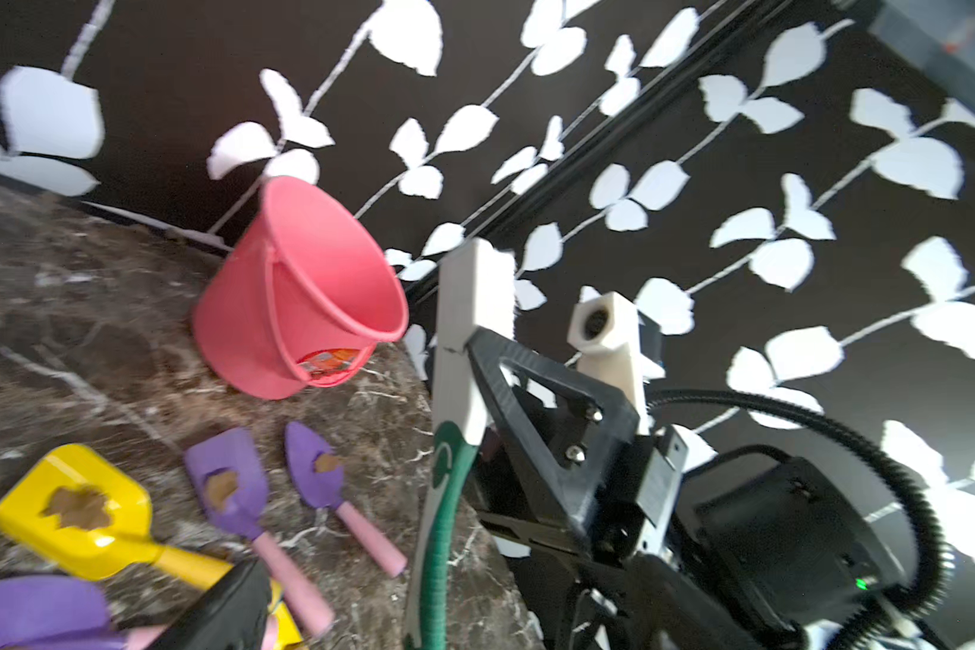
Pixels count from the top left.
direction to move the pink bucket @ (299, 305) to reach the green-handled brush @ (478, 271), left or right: right
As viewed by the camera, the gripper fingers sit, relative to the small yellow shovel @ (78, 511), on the right.
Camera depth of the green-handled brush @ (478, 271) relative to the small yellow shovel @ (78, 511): closer.
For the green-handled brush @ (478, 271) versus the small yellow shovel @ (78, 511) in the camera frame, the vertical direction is up.
